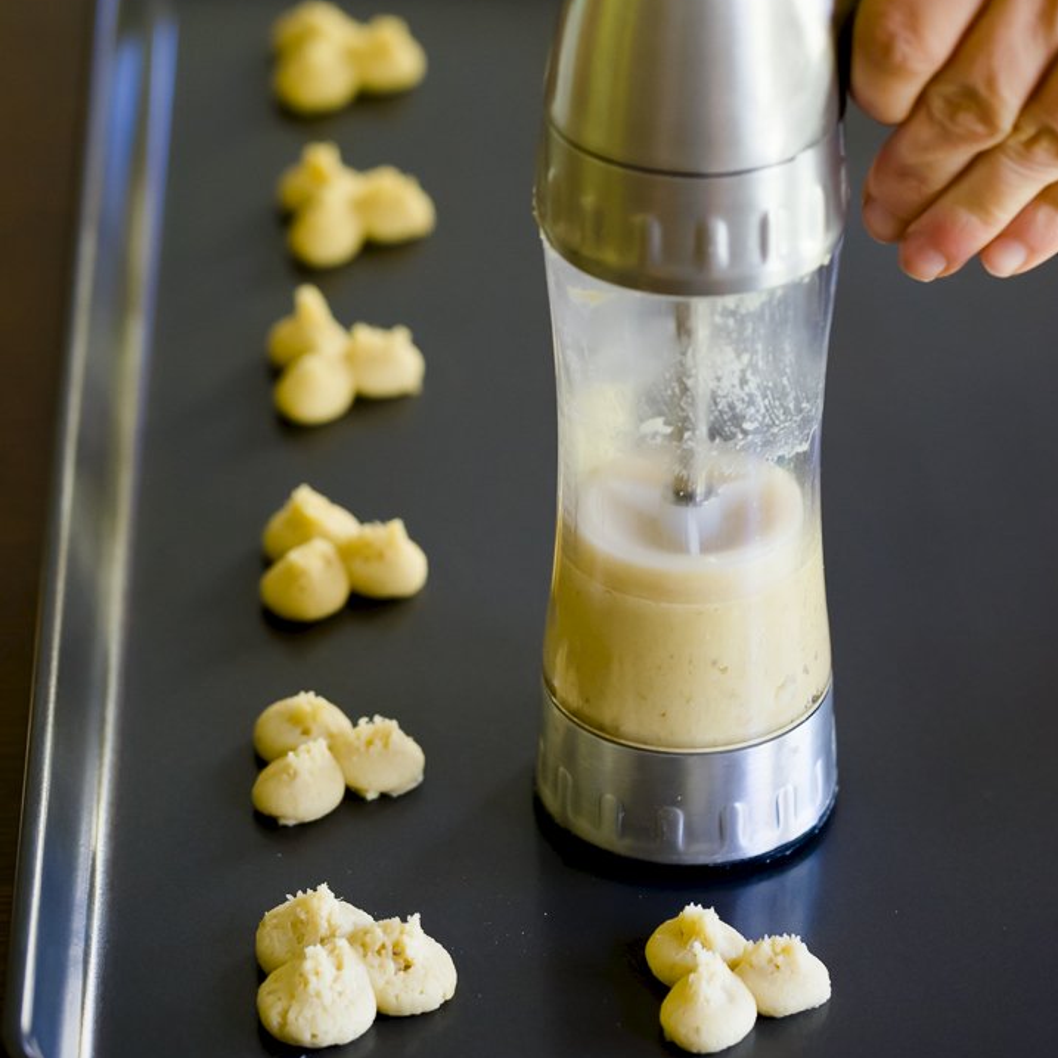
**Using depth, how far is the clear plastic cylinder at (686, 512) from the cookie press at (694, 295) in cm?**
7.6

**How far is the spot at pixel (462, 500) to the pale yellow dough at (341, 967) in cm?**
19.2

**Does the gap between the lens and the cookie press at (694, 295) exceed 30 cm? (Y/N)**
Y.

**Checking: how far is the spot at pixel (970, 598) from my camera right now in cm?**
87.3

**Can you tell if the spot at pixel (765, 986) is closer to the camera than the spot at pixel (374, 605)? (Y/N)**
Y.

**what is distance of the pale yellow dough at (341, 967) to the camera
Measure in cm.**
74.5

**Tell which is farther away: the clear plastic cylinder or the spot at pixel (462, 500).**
spot at pixel (462, 500)

